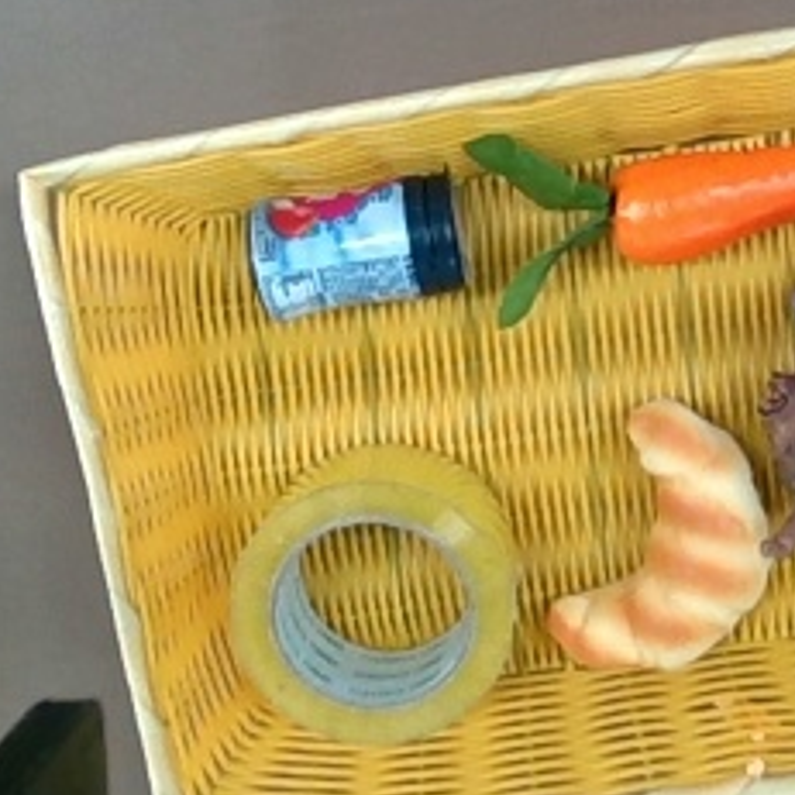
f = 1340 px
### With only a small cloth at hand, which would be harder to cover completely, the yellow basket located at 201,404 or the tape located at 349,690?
the yellow basket

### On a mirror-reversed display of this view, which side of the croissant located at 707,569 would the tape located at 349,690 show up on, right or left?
right

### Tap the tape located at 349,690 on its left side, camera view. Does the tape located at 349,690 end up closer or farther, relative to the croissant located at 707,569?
closer

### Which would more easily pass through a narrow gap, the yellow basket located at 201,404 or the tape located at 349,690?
the tape

